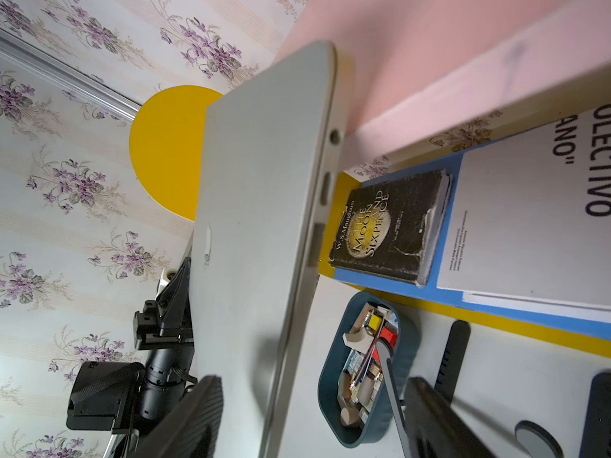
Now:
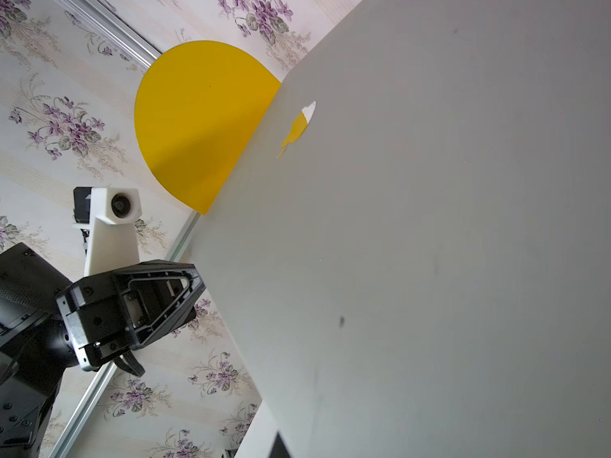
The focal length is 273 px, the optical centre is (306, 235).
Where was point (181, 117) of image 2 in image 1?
[166, 147]
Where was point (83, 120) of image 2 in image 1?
[87, 175]
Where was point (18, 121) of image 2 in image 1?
[34, 186]
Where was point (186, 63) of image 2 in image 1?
[164, 106]
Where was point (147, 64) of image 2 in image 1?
[132, 118]
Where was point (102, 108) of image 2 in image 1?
[101, 163]
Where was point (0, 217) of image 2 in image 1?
[27, 271]
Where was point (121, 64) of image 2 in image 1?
[113, 123]
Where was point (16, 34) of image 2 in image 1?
[26, 117]
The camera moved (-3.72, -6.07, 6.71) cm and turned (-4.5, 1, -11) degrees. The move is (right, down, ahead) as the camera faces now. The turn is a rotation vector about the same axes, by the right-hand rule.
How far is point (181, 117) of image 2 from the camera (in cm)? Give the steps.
In image 1: (166, 147)
Lens distortion: small, but non-square pixels can throw off triangulation
Estimated depth ~ 32.9 cm
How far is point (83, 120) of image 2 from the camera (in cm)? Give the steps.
In image 1: (87, 175)
Lens distortion: small, but non-square pixels can throw off triangulation
Estimated depth ~ 56.2 cm
